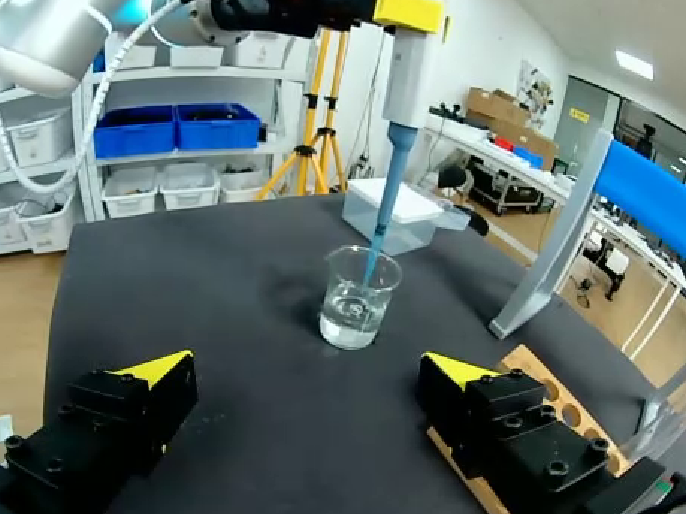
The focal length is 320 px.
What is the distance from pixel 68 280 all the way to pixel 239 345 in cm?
23.3

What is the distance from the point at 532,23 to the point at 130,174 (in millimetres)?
4911

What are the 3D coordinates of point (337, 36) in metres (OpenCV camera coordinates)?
(-0.002, -1.545, 1.831)

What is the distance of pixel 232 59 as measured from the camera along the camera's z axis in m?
1.26

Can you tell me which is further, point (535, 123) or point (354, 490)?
point (535, 123)

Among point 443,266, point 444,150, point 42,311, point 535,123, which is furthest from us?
point 535,123

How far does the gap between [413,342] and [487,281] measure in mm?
203

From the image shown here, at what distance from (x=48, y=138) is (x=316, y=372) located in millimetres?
1639

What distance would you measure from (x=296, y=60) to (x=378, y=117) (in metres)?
0.94

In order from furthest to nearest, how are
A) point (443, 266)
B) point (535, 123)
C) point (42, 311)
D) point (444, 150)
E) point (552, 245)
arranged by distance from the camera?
point (535, 123) → point (444, 150) → point (42, 311) → point (443, 266) → point (552, 245)

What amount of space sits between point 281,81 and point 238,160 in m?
0.62

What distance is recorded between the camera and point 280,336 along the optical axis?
11.58 inches

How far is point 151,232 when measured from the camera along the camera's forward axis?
38.5cm

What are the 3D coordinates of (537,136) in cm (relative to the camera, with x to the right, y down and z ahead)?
(198.8, -116.7, 256.9)

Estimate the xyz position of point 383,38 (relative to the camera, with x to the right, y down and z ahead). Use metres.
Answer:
(0.365, -1.713, 2.045)

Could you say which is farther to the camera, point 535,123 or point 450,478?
point 535,123

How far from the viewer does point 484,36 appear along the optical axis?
2.55 metres

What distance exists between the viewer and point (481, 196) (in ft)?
10.37

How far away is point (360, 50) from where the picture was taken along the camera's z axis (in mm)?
2022

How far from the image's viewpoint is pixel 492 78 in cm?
294.8

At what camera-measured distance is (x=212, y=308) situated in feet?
0.99

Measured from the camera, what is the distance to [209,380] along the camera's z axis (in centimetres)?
23.4

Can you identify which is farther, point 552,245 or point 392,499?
point 552,245
